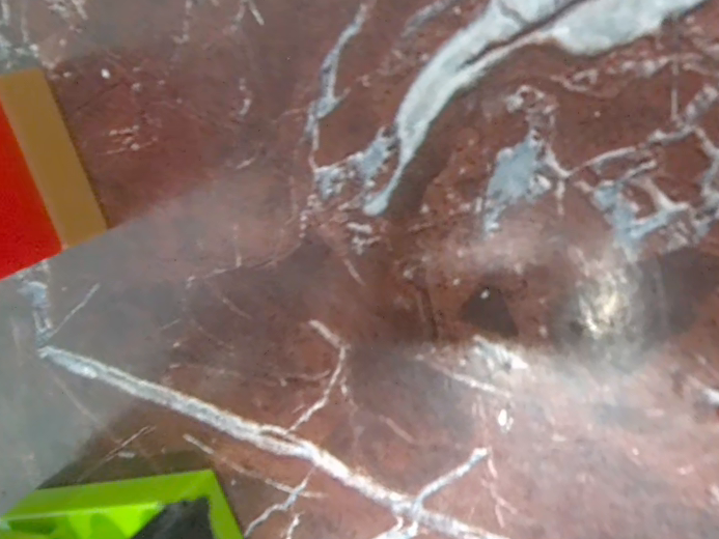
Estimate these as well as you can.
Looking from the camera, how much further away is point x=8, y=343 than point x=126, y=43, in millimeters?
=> 55mm
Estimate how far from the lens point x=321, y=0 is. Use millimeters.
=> 109mm
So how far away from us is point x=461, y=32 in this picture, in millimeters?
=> 98mm
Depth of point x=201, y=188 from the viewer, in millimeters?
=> 139mm
